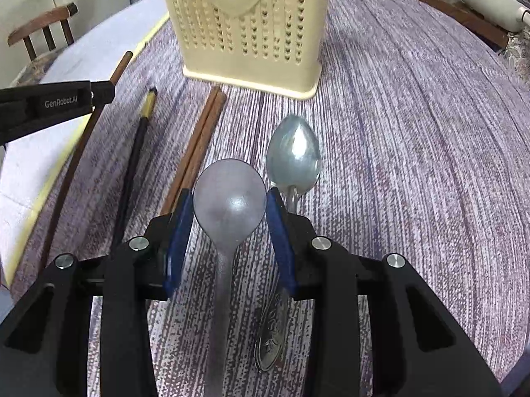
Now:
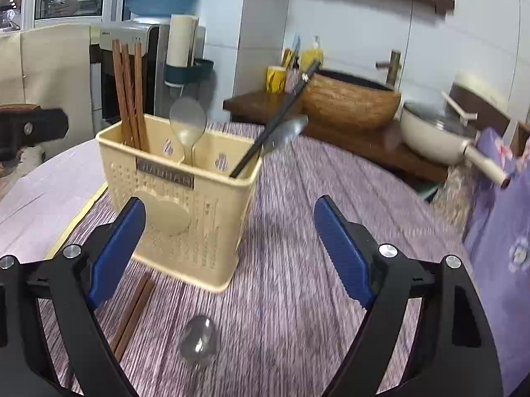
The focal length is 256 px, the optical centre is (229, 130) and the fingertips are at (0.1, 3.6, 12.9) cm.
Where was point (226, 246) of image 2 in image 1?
[315, 15]
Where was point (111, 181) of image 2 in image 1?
out of view
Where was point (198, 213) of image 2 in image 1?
out of view
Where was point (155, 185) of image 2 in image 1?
out of view
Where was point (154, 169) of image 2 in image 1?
out of view
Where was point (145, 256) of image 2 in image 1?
[211, 69]
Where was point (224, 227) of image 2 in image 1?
out of view
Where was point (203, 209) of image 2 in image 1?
out of view
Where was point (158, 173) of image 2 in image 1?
out of view
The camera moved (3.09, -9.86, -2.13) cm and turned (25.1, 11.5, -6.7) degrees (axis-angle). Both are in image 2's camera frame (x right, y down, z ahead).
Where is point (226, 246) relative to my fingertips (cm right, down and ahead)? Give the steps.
Same point in image 1: (315, 15)
Lens distortion: too large to triangulate
Depth ≈ 20.0 cm
Right of the camera ≈ -0.2 cm
Down from the camera ≈ 9.7 cm
Offset = (right, down, depth) - fingertips = (-0.2, 9.7, 20.0) - (0.1, 3.6, 12.9) = (-0.3, 6.1, 7.1) cm
If I closed now, would that point be between the fingertips? no
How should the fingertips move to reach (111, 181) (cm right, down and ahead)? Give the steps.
Same point in image 1: out of view, so can't triangulate
Depth ≈ 21.4 cm
Right of the camera ≈ -10.8 cm
Down from the camera ≈ 4.7 cm
Offset = (right, down, depth) - fingertips = (-10.8, 4.7, 21.4) - (0.1, 3.6, 12.9) = (-10.9, 1.1, 8.5) cm
If I closed now, would that point be between the fingertips? no
